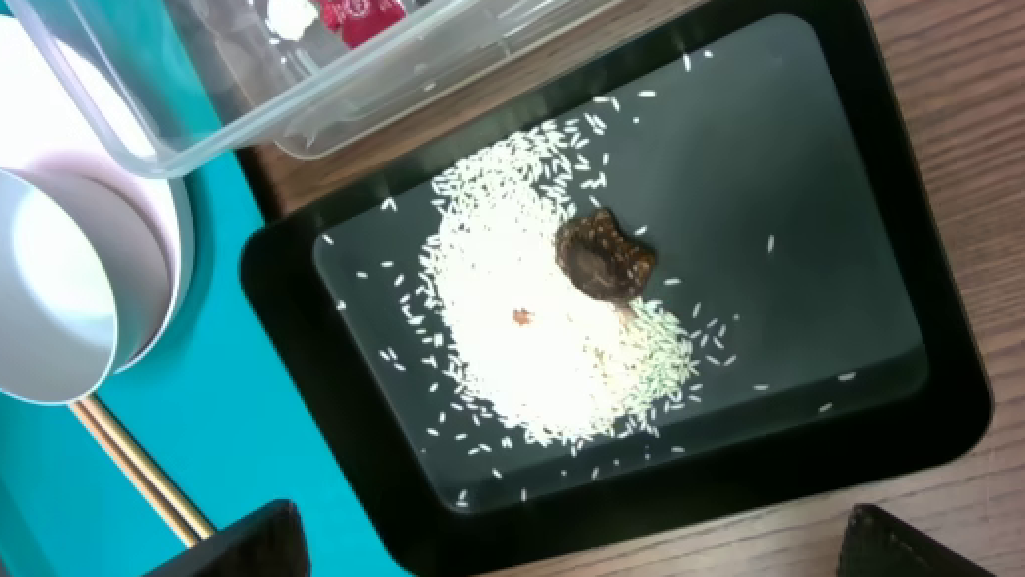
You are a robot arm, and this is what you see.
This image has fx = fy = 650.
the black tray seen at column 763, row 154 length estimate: 27.1 cm.
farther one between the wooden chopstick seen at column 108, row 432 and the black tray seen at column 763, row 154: The wooden chopstick.
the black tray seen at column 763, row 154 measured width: 19.3 cm.
